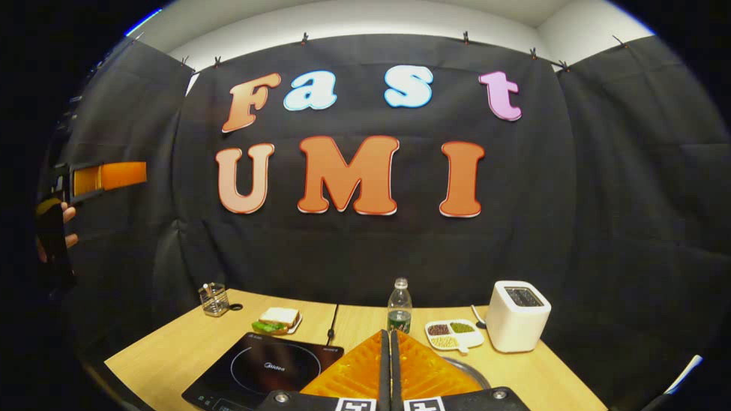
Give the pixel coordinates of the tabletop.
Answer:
[153, 365]

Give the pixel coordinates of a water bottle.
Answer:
(398,307)

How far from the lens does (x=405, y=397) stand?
63 mm

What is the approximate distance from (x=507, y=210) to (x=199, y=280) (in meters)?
1.279

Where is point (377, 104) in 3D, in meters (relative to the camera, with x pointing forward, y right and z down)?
(0.826, 0.037, -0.429)

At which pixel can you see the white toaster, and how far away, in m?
(517, 314), 0.411 m

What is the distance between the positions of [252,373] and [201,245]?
2.278 feet

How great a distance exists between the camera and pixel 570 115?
727 mm

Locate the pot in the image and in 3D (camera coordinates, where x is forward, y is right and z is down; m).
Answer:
[470, 369], at (0.368, 0.223, 0.401)

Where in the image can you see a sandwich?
(276, 319)

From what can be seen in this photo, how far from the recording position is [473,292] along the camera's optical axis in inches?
31.67

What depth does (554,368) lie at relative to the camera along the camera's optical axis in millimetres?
296

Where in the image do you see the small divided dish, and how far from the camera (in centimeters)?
(454,333), 54.6 centimeters

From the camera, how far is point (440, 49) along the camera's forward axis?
0.814 m

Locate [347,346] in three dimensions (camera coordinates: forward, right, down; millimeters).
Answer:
(526, -56, 412)

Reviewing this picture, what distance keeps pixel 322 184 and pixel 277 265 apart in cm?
38.9

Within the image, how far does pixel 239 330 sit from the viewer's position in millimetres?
541

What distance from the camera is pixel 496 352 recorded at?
43.0 centimetres

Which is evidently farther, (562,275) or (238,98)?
(238,98)

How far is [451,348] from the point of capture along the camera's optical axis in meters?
0.475

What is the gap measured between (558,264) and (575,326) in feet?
1.053

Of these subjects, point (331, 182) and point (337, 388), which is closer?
point (337, 388)
